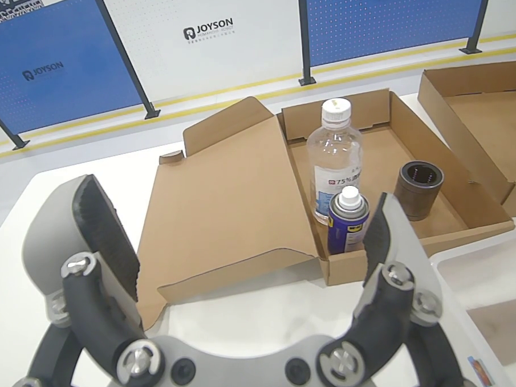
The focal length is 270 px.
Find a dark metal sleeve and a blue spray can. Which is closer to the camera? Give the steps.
Dark metal sleeve: at (419, 187), depth ≈ 33.2 cm
Blue spray can: at (346, 221), depth ≈ 29.7 cm
Depths: 29.7 < 33.2
Answer: blue spray can
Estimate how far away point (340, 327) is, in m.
0.30
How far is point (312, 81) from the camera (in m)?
2.34
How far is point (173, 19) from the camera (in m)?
2.08
